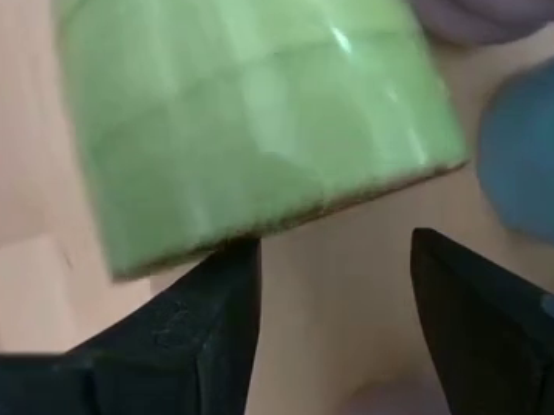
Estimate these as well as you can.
Tell the distance of the fingers tips to the green mug at x=239, y=82. In cm, please. Tell me briefly.
My estimate: 4.4 cm.
